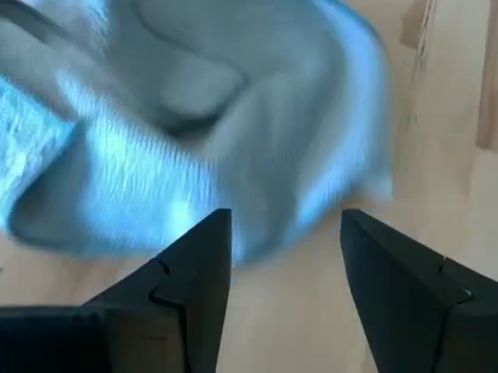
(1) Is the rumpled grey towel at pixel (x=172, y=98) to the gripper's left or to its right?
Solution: left
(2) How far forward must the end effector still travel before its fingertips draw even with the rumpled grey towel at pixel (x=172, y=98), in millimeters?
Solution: 103mm
